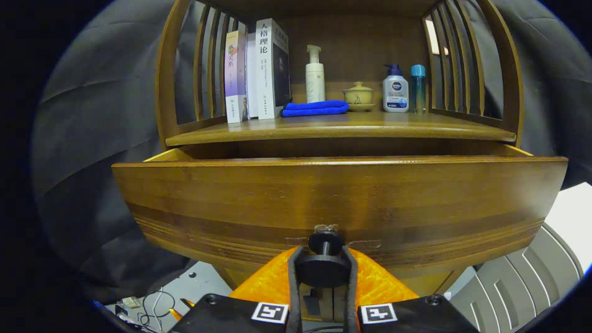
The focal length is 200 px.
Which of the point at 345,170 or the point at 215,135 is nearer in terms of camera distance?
the point at 345,170

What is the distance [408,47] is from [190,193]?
0.626 m

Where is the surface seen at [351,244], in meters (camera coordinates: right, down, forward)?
(0.037, 0.063, 0.129)

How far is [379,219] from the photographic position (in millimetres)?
119

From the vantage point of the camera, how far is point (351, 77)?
0.490 metres

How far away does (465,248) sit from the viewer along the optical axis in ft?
0.361

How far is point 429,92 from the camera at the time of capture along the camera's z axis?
0.438 meters

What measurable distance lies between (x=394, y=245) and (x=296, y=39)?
1.984 feet

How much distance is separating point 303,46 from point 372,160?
1.763ft

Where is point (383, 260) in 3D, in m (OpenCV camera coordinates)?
(0.064, 0.083, 0.128)

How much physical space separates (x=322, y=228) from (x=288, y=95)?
1.443 ft

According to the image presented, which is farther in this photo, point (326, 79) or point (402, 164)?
point (326, 79)

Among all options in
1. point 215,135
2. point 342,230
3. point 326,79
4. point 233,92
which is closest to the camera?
point 342,230

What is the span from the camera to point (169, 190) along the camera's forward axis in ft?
0.510

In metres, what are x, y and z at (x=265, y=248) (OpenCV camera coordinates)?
(-0.026, 0.073, 0.147)

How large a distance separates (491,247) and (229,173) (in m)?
0.236

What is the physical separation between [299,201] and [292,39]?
56.9 cm

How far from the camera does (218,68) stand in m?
0.389

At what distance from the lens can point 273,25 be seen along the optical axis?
33.3 cm

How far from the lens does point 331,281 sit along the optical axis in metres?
0.097

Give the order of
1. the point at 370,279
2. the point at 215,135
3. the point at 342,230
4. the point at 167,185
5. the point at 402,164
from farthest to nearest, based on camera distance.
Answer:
the point at 215,135
the point at 167,185
the point at 342,230
the point at 402,164
the point at 370,279

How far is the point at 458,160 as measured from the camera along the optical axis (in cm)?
9.6
